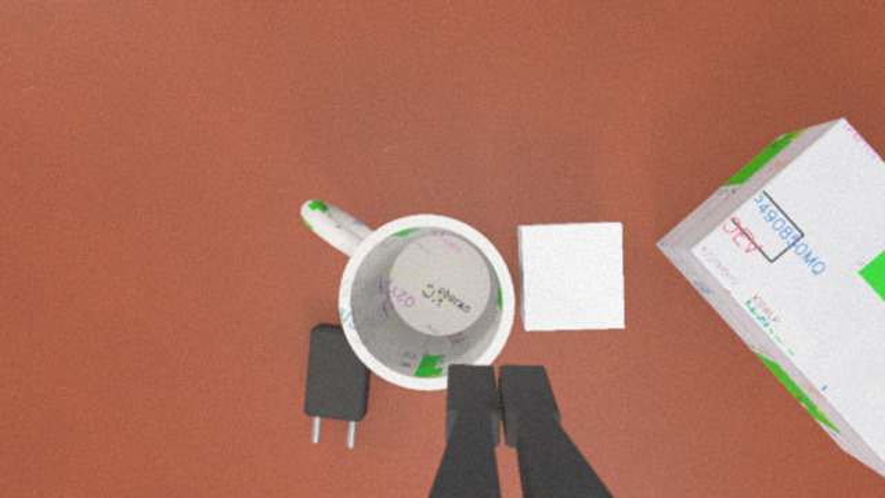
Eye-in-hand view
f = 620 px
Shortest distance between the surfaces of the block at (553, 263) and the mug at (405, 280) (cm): 0.7
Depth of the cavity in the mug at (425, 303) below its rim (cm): 6.6
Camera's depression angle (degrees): 85
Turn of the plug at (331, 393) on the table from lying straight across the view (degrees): 84
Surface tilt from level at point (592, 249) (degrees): 0
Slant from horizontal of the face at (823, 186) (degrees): 0
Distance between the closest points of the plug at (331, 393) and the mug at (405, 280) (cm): 1.2
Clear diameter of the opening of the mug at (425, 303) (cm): 6.3
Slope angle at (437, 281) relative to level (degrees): 0
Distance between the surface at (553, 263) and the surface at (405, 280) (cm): 8.2
